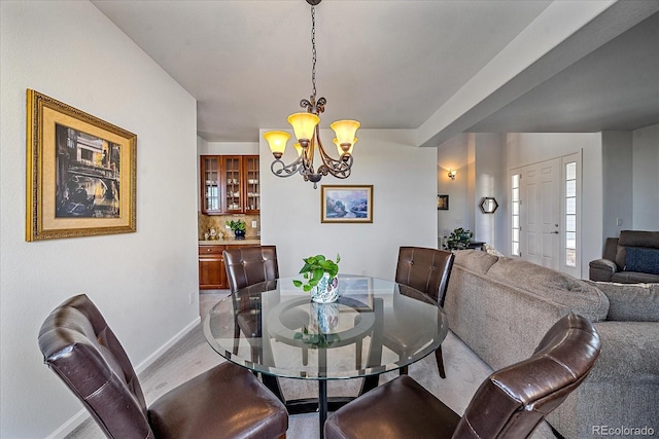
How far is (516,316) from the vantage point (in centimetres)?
186

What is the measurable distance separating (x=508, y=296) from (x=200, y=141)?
464 cm

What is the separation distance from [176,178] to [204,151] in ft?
7.25

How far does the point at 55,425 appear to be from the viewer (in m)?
1.50

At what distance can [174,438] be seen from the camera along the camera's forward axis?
3.27 ft

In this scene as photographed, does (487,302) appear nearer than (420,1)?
No

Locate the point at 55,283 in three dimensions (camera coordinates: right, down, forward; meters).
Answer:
(-1.48, 0.35, 1.52)

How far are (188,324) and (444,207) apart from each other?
5.75 metres

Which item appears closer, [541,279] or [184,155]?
[541,279]

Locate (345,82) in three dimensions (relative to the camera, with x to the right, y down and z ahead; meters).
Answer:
(0.15, -1.31, 2.69)

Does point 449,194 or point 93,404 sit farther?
point 449,194

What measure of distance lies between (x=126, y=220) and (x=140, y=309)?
2.35 feet

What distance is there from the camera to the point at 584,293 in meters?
1.56

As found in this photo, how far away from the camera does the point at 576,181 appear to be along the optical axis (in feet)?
16.1

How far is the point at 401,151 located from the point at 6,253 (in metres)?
4.12

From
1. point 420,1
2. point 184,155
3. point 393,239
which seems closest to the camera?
point 420,1

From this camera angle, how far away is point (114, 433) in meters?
0.74

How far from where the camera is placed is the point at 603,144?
448 centimetres

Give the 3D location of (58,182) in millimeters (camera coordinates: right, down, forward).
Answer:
(-1471, -201, 1523)

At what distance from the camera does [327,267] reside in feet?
5.70

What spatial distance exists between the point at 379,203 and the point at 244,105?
2.27 meters

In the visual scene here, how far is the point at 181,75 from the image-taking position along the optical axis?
8.44 feet

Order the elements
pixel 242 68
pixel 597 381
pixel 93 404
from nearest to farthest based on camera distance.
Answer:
pixel 93 404, pixel 597 381, pixel 242 68
